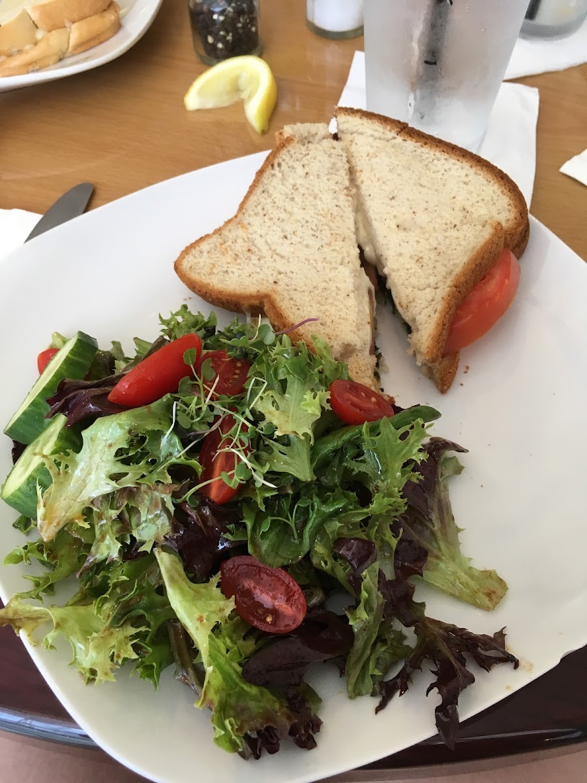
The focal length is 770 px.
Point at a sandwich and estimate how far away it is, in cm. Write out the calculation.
Pixel: (372, 215)
Edges: (175, 262), (526, 218)
Size in pixels = sqrt((526 - 175)**2 + (262 - 218)**2) = 354 px
True size ~ 16.6 cm
Distance from the camera = focal length * true size / size in pixels = 770 * 16.6 / 354 = 36.1 cm
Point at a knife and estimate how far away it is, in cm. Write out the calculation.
Pixel: (64, 209)
Edges: (24, 240), (93, 185)
Size in pixels = sqrt((93 - 24)**2 + (240 - 185)**2) = 88 px
True size ~ 4.5 cm
Distance from the camera = focal length * true size / size in pixels = 770 * 4.5 / 88 = 39.4 cm
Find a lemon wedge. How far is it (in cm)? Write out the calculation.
Pixel: (236, 89)
Edges: (192, 85), (276, 92)
Size in pixels = sqrt((276 - 192)**2 + (92 - 85)**2) = 84 px
True size ~ 4.8 cm
Distance from the camera = focal length * true size / size in pixels = 770 * 4.8 / 84 = 44.0 cm
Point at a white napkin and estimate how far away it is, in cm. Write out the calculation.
Pixel: (499, 133)
Edges: (349, 75), (535, 144)
Size in pixels = sqrt((535 - 349)**2 + (144 - 75)**2) = 198 px
True size ~ 10.6 cm
Distance from the camera = focal length * true size / size in pixels = 770 * 10.6 / 198 = 41.2 cm
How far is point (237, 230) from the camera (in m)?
0.37
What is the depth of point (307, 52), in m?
0.47
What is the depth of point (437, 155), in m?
0.37
